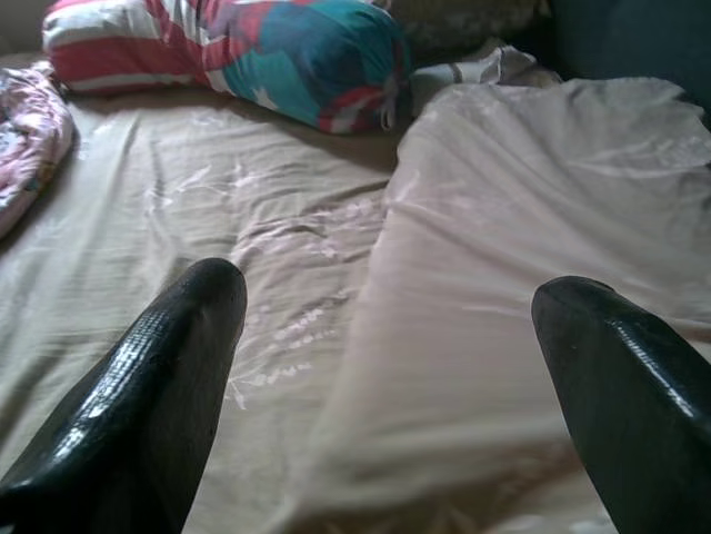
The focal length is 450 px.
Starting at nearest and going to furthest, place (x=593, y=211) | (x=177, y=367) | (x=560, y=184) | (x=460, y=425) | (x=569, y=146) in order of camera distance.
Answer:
(x=177, y=367) → (x=460, y=425) → (x=593, y=211) → (x=560, y=184) → (x=569, y=146)

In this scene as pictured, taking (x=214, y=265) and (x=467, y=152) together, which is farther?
(x=467, y=152)

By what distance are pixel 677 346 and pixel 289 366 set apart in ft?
1.458

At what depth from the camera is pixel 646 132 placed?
483 mm

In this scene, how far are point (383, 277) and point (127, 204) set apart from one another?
0.509 m

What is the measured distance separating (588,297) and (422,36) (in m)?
0.880

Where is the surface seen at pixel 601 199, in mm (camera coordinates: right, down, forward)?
(239, -65, 430)

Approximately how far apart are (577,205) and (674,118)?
0.183 meters

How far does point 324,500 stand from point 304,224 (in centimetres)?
40.4

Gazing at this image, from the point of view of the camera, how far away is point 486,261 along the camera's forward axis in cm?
40.9

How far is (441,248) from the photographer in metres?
0.436

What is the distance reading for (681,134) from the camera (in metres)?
0.468

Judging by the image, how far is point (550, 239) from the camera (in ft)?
1.326

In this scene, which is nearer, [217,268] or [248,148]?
[217,268]

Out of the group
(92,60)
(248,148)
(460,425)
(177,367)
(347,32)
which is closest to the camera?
(177,367)

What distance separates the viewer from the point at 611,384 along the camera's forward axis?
73 millimetres

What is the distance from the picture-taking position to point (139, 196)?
0.731 m

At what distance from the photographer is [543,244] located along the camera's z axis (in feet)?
1.322

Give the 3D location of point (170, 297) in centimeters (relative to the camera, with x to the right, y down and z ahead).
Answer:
(-3.3, 0.6, 7.9)

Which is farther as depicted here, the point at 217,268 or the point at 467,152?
the point at 467,152

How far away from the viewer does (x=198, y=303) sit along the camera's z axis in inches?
3.10

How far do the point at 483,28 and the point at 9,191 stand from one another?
87.6 cm

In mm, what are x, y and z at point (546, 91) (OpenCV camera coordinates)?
(250, -230, 582)
